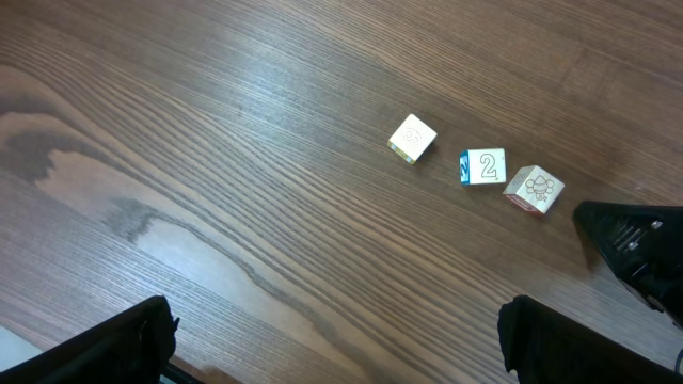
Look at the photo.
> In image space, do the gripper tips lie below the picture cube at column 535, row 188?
Yes.
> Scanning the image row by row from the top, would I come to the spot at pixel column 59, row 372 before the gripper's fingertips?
No.
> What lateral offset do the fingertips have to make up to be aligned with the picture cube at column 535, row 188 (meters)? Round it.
Right: 0.16 metres.
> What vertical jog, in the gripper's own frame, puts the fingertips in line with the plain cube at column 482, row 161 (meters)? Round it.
Down: 0.03 metres.
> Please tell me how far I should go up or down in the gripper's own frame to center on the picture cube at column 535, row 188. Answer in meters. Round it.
Down: 0.05 metres.
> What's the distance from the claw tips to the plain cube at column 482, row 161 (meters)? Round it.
0.24 metres.
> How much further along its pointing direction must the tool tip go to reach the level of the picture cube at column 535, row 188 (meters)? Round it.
0.19 metres.
